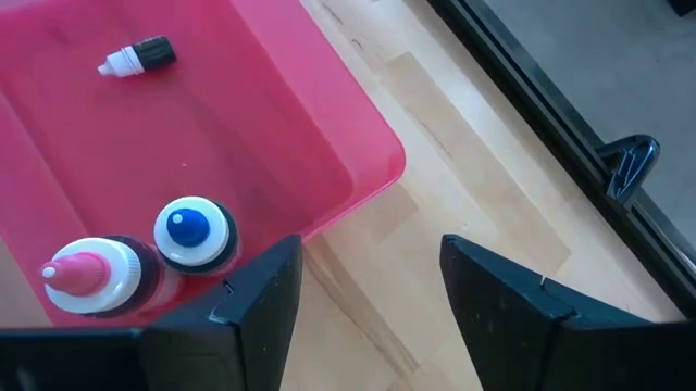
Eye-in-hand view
Pixel 179,124 sits 246 millimetres from the camera.
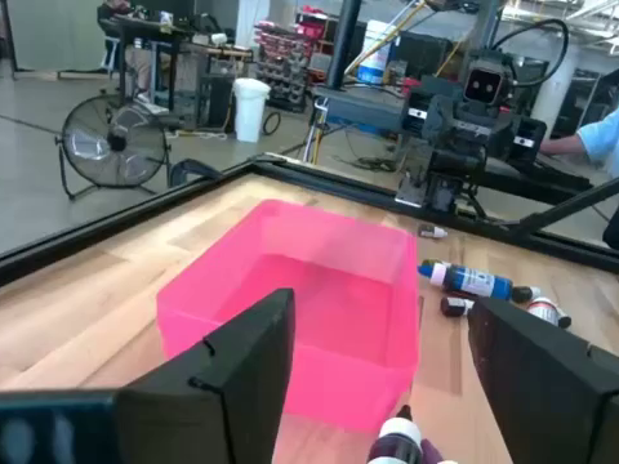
Pixel 210,348 sits 72 millimetres from the camera.
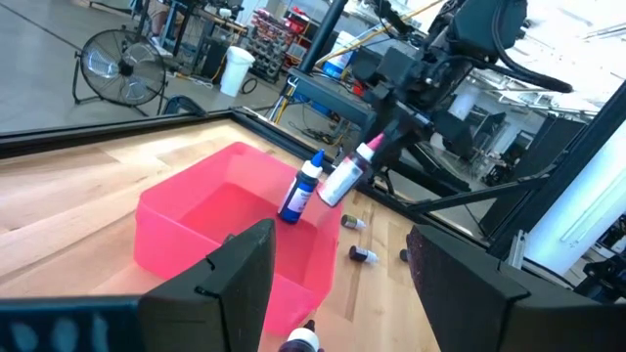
Pixel 350,172 sits 444 millimetres from the camera.
